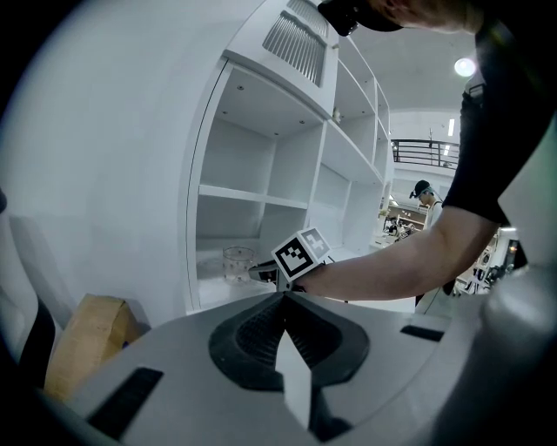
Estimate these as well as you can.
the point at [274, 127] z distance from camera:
36.8 cm.
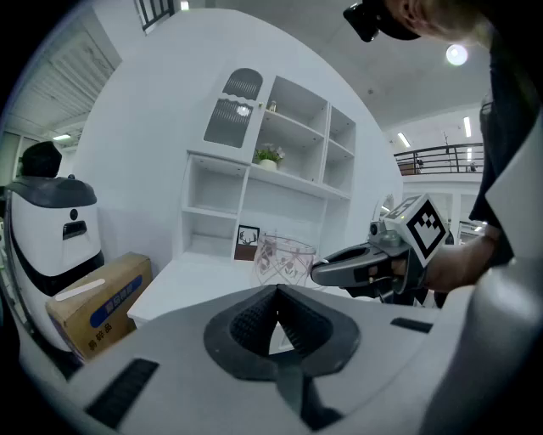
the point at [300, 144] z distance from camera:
82.5 cm.
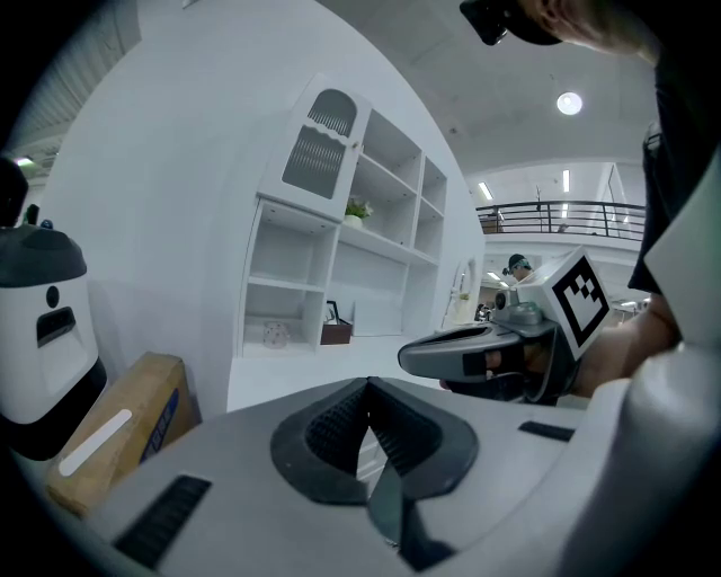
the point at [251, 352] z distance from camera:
49.7 cm.
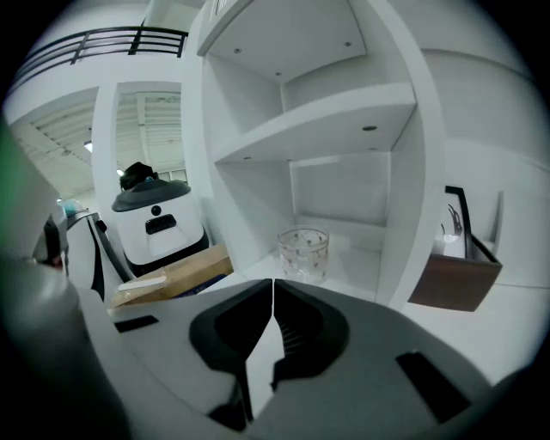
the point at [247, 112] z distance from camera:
22.8 cm.
